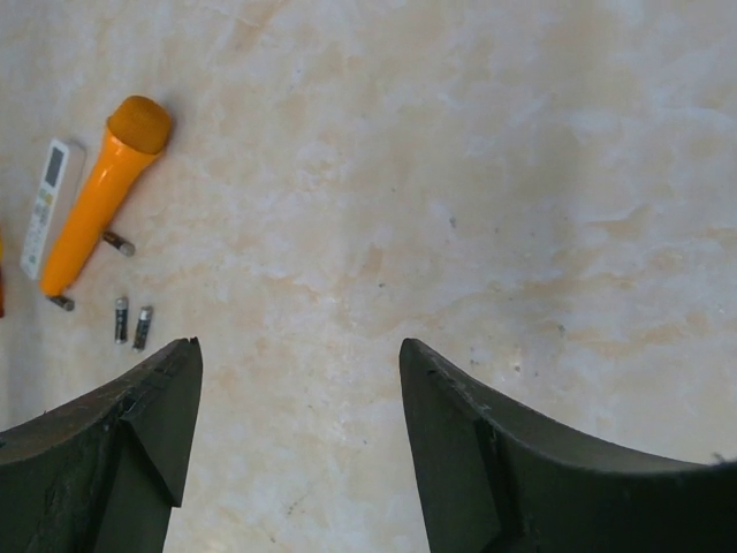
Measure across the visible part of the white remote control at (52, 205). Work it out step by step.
Actual size ≈ 15.2 cm
Endpoints: (32, 279), (70, 142)
Size in pixels = √((70 - 32)² + (279 - 142)²) = 142 px
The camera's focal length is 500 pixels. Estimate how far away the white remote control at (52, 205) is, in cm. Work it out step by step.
Depth = focal length × actual size / size in pixels = 500 × 15.2 / 142 = 53.5 cm
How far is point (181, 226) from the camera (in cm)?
42.5
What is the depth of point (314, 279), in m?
0.351
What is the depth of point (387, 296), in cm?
32.0
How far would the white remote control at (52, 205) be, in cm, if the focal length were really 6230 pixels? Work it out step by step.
Depth = focal length × actual size / size in pixels = 6230 × 15.2 / 142 = 666.9 cm
